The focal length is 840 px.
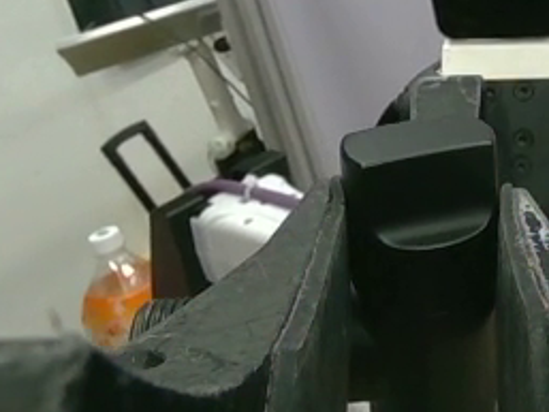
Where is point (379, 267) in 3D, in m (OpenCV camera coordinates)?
(0.016, 0.010, 0.132)

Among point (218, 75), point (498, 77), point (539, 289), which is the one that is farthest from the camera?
point (218, 75)

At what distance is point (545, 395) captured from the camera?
2.85 inches

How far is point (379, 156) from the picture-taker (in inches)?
5.21

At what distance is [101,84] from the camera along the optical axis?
2.96 meters

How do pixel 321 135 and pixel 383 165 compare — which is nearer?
pixel 383 165

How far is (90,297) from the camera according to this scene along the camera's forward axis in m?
0.88

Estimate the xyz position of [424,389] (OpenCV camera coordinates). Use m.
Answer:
(0.025, 0.031, 0.145)

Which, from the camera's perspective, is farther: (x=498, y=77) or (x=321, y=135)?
(x=321, y=135)

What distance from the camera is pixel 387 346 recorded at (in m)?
0.14

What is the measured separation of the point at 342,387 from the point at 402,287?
2.2 cm

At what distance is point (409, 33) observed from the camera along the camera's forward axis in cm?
67.7

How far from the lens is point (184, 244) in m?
0.53

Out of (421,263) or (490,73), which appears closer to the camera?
(421,263)

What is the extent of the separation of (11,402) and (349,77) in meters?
0.71

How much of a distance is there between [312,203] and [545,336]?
61mm

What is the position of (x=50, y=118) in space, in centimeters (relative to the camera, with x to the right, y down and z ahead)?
(-69.2, -28.3, 279.3)

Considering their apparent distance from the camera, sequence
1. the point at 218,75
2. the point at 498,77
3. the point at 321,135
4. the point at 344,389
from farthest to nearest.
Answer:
the point at 218,75 → the point at 321,135 → the point at 498,77 → the point at 344,389

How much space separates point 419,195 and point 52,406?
3.89 inches

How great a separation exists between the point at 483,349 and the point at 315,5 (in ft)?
1.98

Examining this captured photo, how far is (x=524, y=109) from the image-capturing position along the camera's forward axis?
245mm

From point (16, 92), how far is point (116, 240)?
6.541 feet

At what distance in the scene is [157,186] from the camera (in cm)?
244.5
